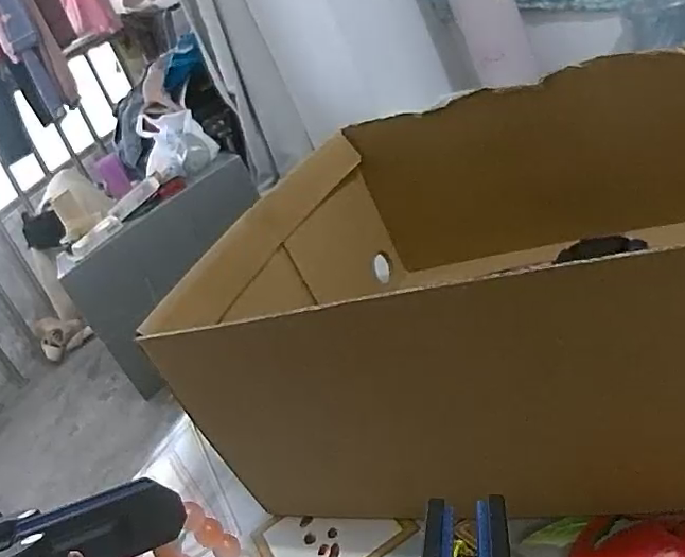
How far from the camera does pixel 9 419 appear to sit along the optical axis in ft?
6.845

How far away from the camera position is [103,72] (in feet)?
8.707

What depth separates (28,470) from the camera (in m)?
1.668

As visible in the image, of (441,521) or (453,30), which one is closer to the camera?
(441,521)

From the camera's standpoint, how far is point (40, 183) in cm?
245.0

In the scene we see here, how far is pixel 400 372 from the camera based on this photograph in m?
0.200

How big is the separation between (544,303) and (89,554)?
0.141m

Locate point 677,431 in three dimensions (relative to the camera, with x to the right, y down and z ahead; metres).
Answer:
(0.098, 0.044, 0.171)

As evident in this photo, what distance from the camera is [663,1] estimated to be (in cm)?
158.2

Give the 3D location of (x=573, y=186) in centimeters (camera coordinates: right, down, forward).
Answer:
(13.3, -5.7, 36.4)

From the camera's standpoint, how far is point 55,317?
2.384m

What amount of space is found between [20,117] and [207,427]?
2329 mm

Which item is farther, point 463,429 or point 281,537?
point 281,537

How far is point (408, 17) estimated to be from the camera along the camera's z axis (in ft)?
6.540

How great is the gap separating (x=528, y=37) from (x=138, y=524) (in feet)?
6.933

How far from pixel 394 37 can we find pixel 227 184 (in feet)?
2.463

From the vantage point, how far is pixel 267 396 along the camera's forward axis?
23.6cm

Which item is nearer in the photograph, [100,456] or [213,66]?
[100,456]

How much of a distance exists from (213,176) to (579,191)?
4.325 ft

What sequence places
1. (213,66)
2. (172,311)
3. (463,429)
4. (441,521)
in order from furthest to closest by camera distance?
(213,66)
(172,311)
(463,429)
(441,521)

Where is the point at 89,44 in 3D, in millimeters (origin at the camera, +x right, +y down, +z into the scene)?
(-1101, -998, 2503)

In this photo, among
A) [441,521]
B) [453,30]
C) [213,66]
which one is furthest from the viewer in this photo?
[453,30]

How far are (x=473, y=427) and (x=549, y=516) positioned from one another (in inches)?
2.14
